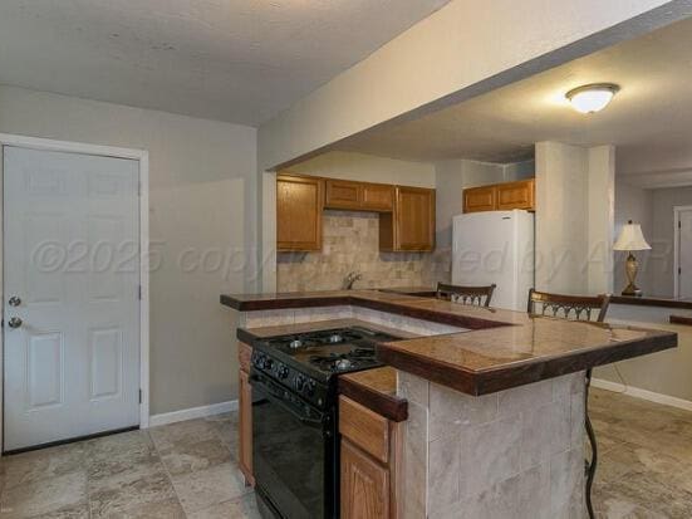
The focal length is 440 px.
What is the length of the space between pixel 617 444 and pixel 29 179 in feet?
14.1

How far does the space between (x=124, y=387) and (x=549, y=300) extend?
2.96m

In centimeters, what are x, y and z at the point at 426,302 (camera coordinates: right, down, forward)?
(43, 23, 235)

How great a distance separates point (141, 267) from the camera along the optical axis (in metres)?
3.29

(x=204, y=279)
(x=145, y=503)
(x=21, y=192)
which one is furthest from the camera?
(x=204, y=279)

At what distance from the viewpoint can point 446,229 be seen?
4837mm

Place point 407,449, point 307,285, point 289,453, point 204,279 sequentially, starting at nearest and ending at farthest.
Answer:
point 407,449
point 289,453
point 204,279
point 307,285

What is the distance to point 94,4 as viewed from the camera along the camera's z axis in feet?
6.11

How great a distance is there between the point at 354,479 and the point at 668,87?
9.68 feet

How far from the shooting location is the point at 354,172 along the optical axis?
447 centimetres

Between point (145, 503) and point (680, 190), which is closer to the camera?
point (145, 503)

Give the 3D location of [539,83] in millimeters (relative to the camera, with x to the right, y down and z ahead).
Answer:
(1171, -1064, 2648)

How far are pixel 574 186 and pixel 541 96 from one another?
1.62 metres

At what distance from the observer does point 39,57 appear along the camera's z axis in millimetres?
2390

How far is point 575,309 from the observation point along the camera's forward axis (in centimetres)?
214

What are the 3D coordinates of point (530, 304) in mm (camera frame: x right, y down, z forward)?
(1000, 245, 2371)

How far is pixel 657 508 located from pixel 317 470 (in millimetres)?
1864

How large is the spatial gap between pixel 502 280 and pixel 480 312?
2.11 meters

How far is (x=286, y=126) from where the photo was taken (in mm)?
3188

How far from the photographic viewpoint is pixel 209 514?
222cm

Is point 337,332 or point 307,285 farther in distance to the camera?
point 307,285

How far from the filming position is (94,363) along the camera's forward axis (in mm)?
3161

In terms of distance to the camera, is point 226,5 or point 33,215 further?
point 33,215
